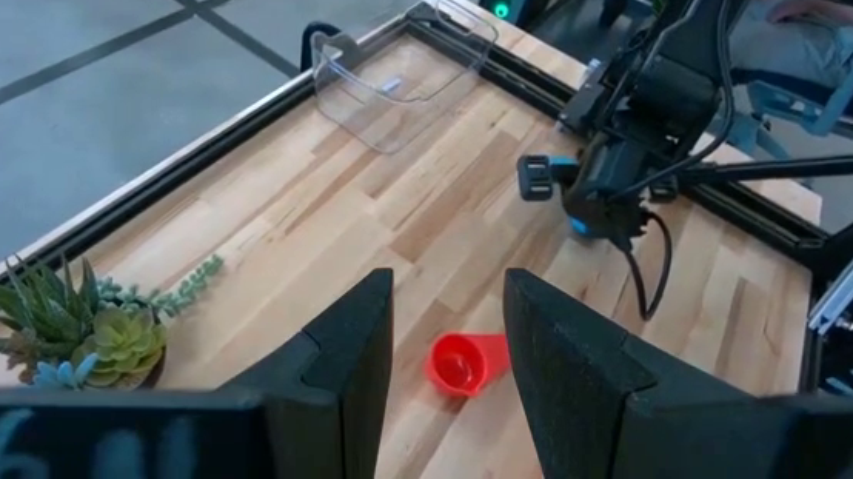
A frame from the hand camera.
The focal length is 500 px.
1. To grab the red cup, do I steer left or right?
right
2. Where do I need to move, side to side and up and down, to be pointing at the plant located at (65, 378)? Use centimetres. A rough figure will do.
left by 26 cm, then down by 18 cm
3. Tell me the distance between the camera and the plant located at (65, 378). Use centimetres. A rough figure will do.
36 cm
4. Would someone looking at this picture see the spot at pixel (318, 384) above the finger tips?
no
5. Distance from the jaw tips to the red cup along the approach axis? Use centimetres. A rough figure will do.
33 cm
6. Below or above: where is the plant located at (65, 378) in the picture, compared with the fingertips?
below
